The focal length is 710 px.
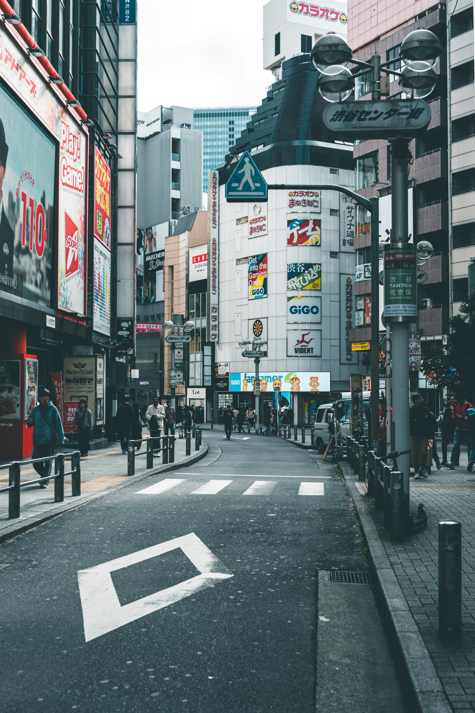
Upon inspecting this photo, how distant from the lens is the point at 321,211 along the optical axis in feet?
199

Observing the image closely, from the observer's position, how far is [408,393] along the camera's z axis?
345 inches

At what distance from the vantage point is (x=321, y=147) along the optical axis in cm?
6094

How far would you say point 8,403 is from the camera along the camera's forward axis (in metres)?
18.5

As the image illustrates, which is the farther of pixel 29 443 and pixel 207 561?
pixel 29 443

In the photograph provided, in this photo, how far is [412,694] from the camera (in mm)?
3928

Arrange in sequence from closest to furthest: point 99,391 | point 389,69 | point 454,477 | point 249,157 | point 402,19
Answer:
point 389,69 → point 249,157 → point 454,477 → point 99,391 → point 402,19

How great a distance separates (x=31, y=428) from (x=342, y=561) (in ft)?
43.9

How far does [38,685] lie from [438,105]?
4424cm

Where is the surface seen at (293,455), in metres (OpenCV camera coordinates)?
(2.02, 3.59, 25.80)

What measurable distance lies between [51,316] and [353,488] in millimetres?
11050

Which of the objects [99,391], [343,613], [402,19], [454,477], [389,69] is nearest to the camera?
[343,613]

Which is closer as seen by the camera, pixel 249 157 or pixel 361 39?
pixel 249 157

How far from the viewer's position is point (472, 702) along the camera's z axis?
12.0 ft

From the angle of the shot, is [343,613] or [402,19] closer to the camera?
[343,613]

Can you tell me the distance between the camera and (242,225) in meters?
64.8

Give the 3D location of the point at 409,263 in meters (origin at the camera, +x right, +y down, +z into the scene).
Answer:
(2.08, -1.12, 8.55)

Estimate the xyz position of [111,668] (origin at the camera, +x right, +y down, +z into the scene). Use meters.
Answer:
(-0.81, 2.00, 4.56)

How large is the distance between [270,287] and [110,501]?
5034 cm

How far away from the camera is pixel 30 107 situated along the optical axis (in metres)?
19.2

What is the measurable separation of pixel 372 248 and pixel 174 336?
11.3 meters

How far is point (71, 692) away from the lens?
4.19 m

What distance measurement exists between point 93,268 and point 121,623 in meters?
21.9
